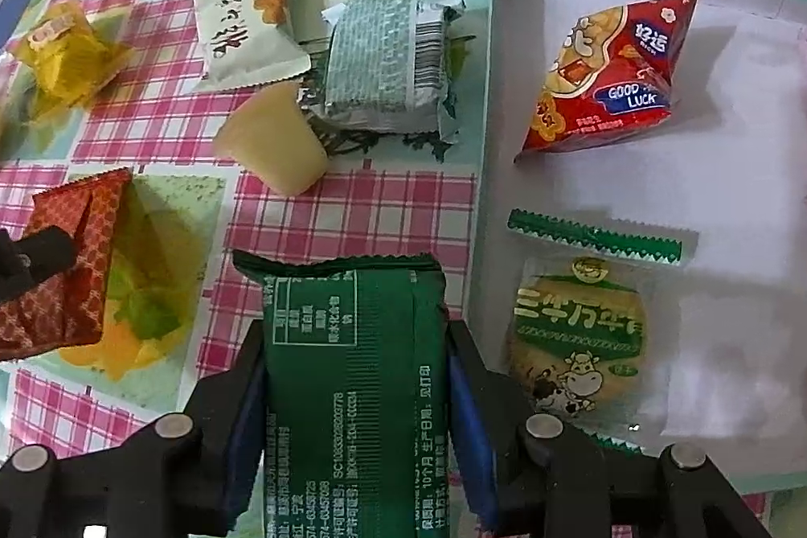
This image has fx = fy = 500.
(1) Sweeping upward from the bottom border of the picture, would the beige jelly cup near [269, 138] be reached before the green snack packet near [354, 330]?
[A] yes
[B] no
Solution: B
(2) Going from the bottom of the image toward the top, which do you get to later: the beige jelly cup near [269, 138] or the green snack packet near [354, 330]?
[A] the green snack packet
[B] the beige jelly cup
Solution: B
